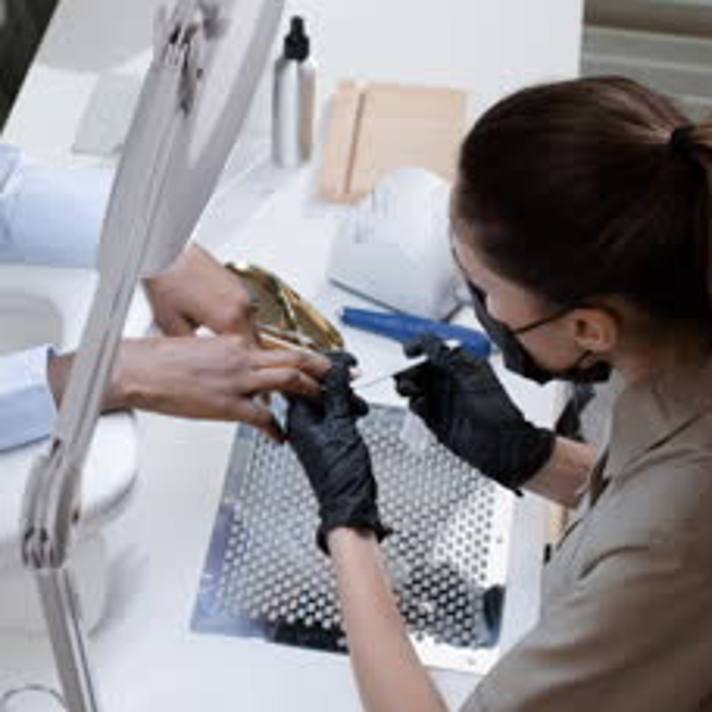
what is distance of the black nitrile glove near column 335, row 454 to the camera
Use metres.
2.326 metres

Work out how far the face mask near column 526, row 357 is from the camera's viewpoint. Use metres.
2.240 metres

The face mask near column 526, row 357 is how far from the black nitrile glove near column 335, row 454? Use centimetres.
19.4 centimetres

